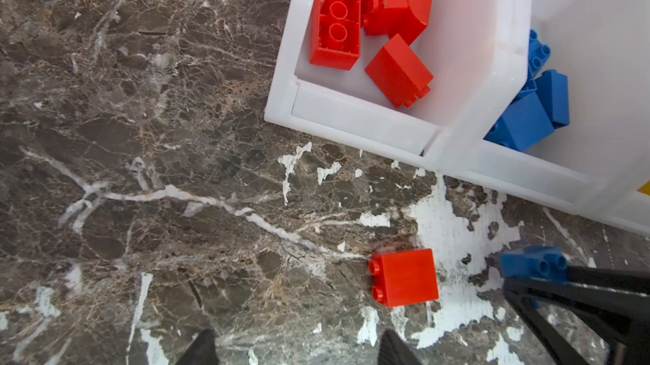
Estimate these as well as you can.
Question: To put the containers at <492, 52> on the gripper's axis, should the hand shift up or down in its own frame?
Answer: Up.

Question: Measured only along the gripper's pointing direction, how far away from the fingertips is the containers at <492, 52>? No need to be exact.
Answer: 110 millimetres.

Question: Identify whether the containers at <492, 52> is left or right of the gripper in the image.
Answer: Right.

